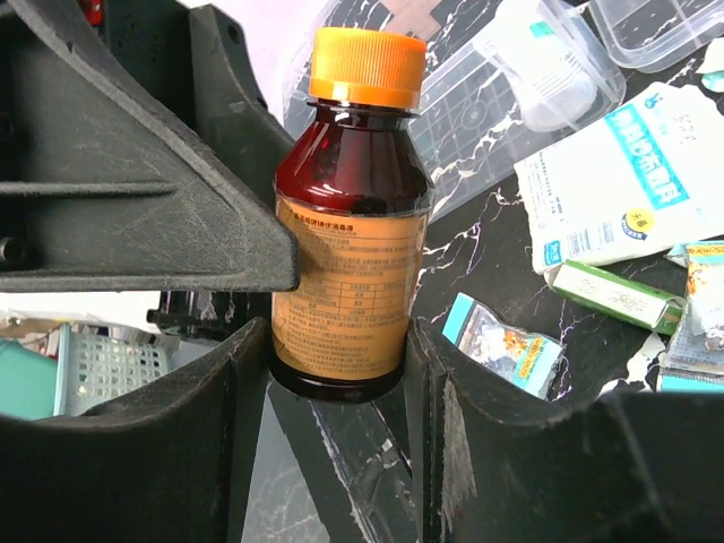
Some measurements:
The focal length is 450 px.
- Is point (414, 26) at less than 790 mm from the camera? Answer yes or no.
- yes
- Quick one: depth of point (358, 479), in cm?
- 38.8 cm from the camera.
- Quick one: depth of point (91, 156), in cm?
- About 10.6 cm from the camera.
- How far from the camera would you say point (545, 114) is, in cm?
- Close to 28.3 cm.
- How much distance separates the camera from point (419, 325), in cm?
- The camera is 13.3 cm from point (419, 325).
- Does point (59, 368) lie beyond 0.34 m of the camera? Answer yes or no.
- yes
